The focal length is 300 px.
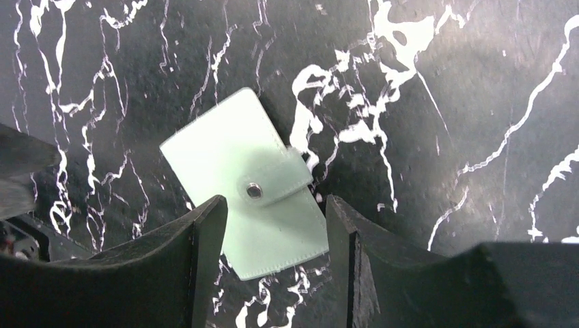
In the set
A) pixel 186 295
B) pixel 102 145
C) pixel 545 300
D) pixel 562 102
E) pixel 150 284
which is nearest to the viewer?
pixel 545 300

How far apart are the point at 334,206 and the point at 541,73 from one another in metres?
0.106

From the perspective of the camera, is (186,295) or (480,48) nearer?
(186,295)

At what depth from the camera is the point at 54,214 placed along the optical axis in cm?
27.7

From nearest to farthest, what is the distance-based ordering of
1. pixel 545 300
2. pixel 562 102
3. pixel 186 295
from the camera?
pixel 545 300, pixel 186 295, pixel 562 102

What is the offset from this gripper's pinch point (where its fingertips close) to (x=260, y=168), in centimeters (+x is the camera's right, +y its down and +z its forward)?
(-0.9, -1.7, 2.1)

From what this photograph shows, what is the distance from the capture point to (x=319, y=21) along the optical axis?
150 mm

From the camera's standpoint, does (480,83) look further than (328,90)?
No

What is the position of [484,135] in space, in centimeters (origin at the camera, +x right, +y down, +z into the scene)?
(9.2, -1.5, 13.9)

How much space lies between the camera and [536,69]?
0.412 ft

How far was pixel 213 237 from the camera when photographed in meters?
0.124

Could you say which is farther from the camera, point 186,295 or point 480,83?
point 480,83

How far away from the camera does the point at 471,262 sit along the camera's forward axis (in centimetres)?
3.9

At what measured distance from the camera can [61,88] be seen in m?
0.228

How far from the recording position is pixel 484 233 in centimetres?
15.0

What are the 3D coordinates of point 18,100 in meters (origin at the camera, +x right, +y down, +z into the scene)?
(-0.232, -0.057, 0.250)

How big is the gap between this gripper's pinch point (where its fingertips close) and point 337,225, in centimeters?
4.3

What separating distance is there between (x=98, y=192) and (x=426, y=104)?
25.4 centimetres

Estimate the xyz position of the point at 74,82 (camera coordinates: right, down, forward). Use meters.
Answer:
(-0.163, -0.064, 0.222)

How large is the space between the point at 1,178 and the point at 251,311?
0.170m

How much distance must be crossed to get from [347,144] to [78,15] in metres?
0.205

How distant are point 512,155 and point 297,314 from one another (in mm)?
163

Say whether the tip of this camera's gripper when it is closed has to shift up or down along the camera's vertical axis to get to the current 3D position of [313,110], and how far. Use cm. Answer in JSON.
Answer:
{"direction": "up", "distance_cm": 4.9}

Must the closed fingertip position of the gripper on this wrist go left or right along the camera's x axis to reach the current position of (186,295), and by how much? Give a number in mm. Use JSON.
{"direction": "left", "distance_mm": 24}

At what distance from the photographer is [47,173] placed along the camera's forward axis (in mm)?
264

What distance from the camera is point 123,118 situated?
0.701 feet

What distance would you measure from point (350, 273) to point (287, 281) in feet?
0.393
